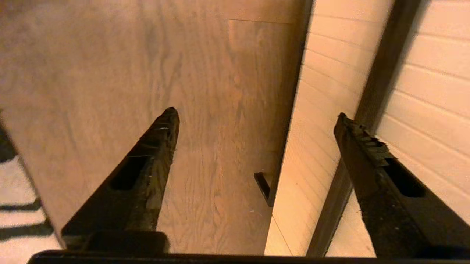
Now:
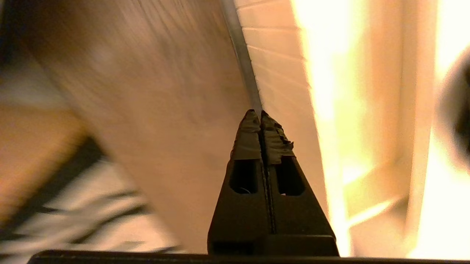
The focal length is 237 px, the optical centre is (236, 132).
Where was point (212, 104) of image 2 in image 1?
[188, 130]
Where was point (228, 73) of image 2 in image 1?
[220, 100]
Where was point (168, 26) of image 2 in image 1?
[164, 16]
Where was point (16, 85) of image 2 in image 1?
out of view
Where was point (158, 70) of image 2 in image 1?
[131, 67]
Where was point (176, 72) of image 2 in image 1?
[155, 78]
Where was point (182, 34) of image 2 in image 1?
[180, 33]
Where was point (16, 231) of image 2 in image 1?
out of view
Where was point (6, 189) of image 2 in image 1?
out of view
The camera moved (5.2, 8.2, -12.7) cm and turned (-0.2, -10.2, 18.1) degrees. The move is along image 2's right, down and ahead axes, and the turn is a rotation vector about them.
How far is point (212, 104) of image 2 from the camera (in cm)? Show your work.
In image 1: (188, 130)
Lens distortion: small
With the camera's turn undone = (188, 130) rotated by (0.2, 10.2, -18.1) degrees = (232, 137)
Parallax in y = 137 - 104 = 33 px
Pixels from centre = 137 - 132 = 5 px
Depth = (focal length * move down - pixels from centre * move ahead) / parallax = (237 * 8.2 - 5 * (-12.7)) / 33 = (1943.4 - (-63.5)) / 33 = 2006.9 / 33 = 60.8 cm
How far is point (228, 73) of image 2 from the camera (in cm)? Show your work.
In image 1: (220, 100)
Lens distortion: small
With the camera's turn undone = (220, 100) rotated by (0.2, 10.2, -18.1) degrees = (252, 99)
Parallax in y = 99 - 73 = 26 px
Pixels from centre = 99 - 132 = -33 px
Depth = (focal length * move down - pixels from centre * move ahead) / parallax = (237 * 8.2 - (-33) * (-12.7)) / 26 = (1943.4 - 419.1) / 26 = 1524.3 / 26 = 58.6 cm
